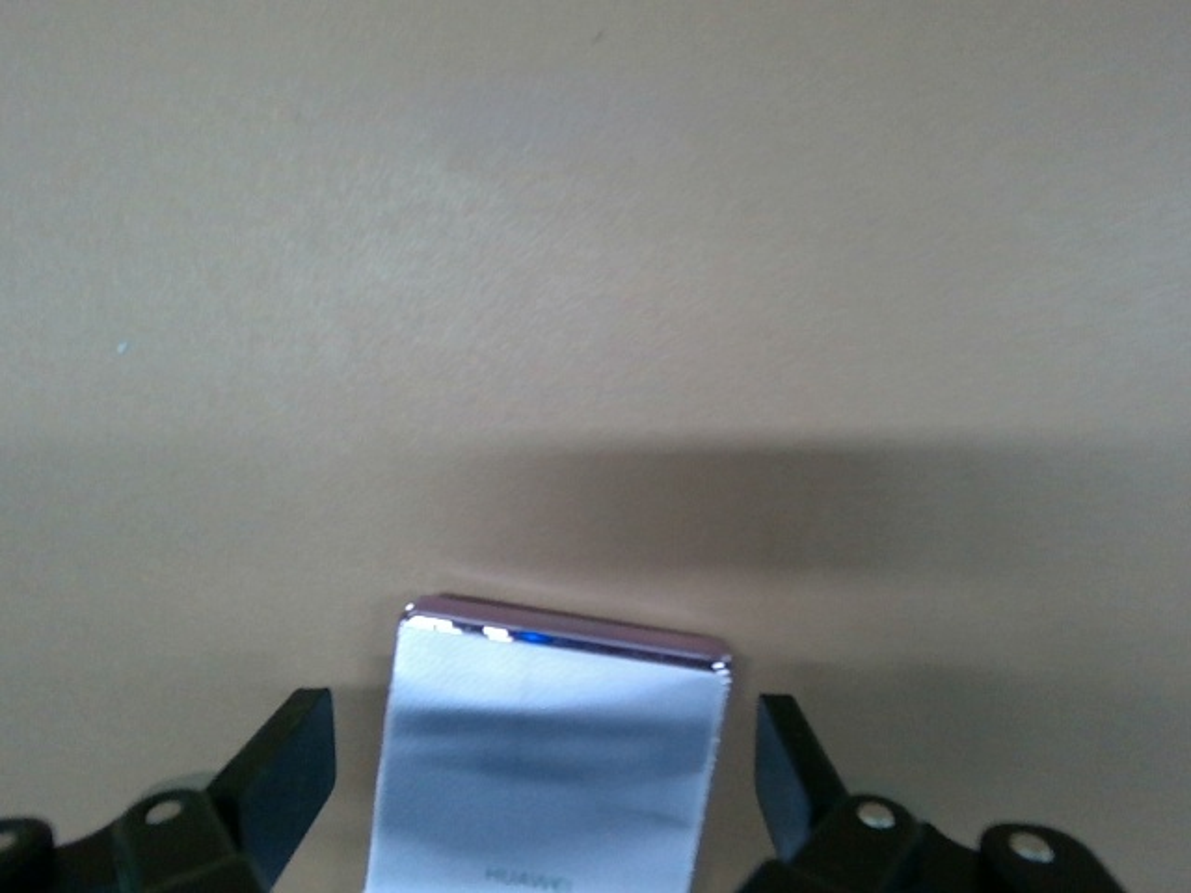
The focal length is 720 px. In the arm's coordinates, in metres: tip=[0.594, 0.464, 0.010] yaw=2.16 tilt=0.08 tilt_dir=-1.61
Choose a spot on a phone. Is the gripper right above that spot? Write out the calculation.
Phone: pixel (549, 763)
Where the gripper would land: (552, 711)
Offset right in the picture ~ 0.001 m
Offset up in the picture ~ -0.010 m
Picture right, in the arm's axes = (cos(yaw), sin(yaw)) = (cos(2.16), sin(2.16)) = (-0.556, 0.831)
Picture up, in the arm's axes = (-sin(yaw), cos(yaw)) = (-0.831, -0.556)
Move = offset right * picture right + offset up * picture up = 0.001 * (-0.556, 0.831) + (-0.010) * (-0.831, -0.556) = (0.008, 0.006) m
New position = tip + move = (0.594, 0.464) + (0.008, 0.006) = (0.602, 0.470) m
Distance to move = sqrt(0.008**2 + 0.006**2) = 0.010 m
Lined up (within 0.02 m)? 0.010 < 0.02, so yes
